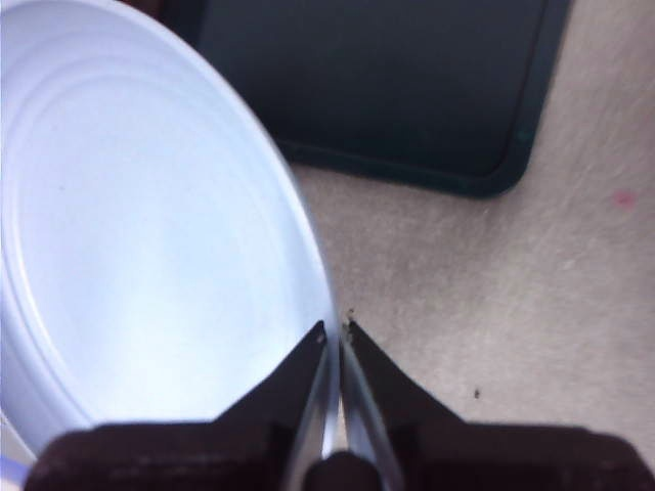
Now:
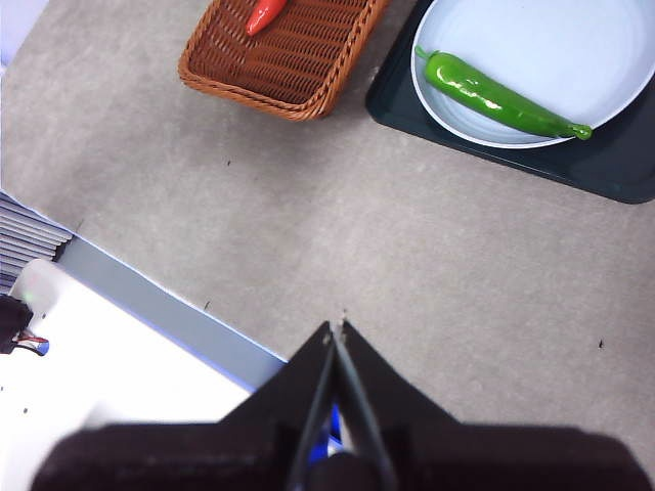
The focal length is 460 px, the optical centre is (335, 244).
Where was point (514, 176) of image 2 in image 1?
[340, 185]
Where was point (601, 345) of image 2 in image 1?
[477, 395]
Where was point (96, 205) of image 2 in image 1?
out of view
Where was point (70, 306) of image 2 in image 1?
out of view
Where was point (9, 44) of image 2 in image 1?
out of view
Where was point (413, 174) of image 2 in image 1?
hidden
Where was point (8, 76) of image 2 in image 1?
out of view
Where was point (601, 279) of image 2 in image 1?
[464, 309]
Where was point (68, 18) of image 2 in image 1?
out of view
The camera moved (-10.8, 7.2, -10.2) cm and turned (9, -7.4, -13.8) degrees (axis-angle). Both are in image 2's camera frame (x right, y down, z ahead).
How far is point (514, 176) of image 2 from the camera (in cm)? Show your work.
Same point in image 1: (340, 185)
Lens distortion: small
Corrected for the turn = (340, 185) rotated by (-9, 7.4, 13.8) degrees = (404, 267)
Disparity in x = 404 - 514 = -110 px
Pixels from centre = 404 - 335 = 69 px
Depth = (focal length · move right - pixels from centre · move ahead) / disparity = (460 · (-10.8) - 69 · (-10.2)) / (-110) = (-4968 - (-703.8)) / (-110) = -4264.2 / (-110) = 38.8 cm
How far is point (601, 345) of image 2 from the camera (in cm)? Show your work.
Same point in image 1: (477, 395)
Lens distortion: small
Corrected for the turn = (477, 395) rotated by (-9, 7.4, 13.8) degrees = (503, 531)
Disparity in y = 531 - 345 = 186 px
Pixels from centre = 531 - 244 = 287 px
Depth = (focal length · move down - pixels from centre · move ahead) / disparity = (460 · 7.2 - 287 · (-10.2)) / 186 = (3312 - (-2927.4)) / 186 = 6239.4 / 186 = 33.5 cm
